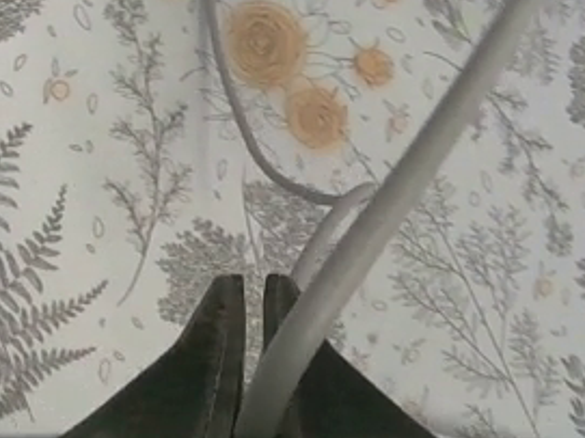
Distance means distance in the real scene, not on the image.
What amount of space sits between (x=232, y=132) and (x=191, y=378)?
28.5 centimetres

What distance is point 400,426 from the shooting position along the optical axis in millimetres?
83

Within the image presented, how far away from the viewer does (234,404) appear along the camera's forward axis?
0.298 feet

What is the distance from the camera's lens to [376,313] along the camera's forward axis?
40.3 cm

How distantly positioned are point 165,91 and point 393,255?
0.437ft

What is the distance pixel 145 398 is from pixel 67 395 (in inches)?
10.85

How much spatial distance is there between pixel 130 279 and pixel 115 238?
0.061 ft

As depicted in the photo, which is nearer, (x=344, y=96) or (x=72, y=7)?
(x=72, y=7)

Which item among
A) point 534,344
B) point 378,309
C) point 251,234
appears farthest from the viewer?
point 534,344

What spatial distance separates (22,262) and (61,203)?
0.028 metres

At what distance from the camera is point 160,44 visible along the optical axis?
1.183ft

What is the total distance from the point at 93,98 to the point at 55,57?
23 mm

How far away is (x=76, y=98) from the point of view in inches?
13.66

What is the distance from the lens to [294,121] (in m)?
0.385

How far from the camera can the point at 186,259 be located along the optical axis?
36.7 cm

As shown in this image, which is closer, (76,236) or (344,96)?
(76,236)

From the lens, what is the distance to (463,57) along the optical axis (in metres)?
0.420

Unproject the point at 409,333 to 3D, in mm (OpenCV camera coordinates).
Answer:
(55, 54, 410)

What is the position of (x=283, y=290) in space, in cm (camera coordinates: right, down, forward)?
(-0.1, 1.1, 13.3)

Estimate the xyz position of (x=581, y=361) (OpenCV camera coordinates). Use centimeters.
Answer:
(15.1, 7.4, 45.0)

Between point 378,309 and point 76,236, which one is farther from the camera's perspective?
point 378,309

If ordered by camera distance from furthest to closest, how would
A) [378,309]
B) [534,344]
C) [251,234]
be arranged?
1. [534,344]
2. [378,309]
3. [251,234]

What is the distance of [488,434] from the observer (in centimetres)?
42.9
